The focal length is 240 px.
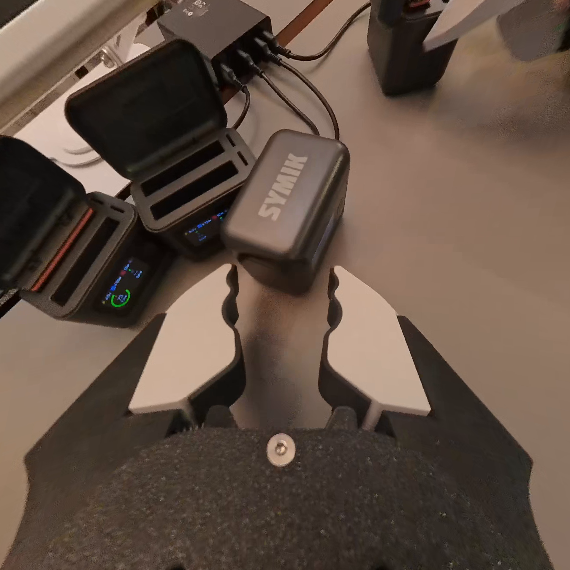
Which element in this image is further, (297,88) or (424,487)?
(297,88)

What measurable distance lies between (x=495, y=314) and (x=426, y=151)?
0.410 ft

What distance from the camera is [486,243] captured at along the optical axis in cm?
15.3

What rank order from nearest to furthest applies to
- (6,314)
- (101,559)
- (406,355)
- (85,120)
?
(101,559)
(406,355)
(85,120)
(6,314)

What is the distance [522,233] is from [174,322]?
20.6 cm

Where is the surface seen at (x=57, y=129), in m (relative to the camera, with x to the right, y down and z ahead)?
(-0.225, -0.154, 0.236)

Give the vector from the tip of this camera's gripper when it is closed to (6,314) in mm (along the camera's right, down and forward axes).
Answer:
(-225, 34, 51)

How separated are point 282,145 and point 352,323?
3.87 inches

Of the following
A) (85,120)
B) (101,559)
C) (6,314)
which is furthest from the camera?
(6,314)

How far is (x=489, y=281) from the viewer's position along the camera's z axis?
14.6 centimetres

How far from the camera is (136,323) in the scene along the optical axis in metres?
0.17

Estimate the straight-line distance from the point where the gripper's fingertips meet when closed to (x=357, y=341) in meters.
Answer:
0.07

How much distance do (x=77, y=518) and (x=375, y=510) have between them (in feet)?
0.17

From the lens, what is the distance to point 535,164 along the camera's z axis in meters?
0.16

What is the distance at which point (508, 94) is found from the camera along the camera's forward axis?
0.18 meters

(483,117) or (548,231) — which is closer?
(548,231)

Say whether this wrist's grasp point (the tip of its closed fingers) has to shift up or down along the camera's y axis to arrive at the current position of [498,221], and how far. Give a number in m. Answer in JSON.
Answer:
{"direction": "up", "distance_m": 0.032}

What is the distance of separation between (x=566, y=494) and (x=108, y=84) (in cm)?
30.0

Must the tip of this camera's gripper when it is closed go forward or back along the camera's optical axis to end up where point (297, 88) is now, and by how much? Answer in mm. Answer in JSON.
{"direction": "forward", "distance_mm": 75}

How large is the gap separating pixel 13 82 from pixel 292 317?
0.18m

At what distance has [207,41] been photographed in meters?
0.22

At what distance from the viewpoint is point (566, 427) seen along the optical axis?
0.395ft

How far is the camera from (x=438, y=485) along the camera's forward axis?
45 mm

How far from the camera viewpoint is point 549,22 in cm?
13.1

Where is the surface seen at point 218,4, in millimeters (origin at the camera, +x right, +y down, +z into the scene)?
(-64, -269, 229)

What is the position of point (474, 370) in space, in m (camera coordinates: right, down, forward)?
(0.106, 0.048, 0.134)

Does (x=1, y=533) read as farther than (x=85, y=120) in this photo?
Yes
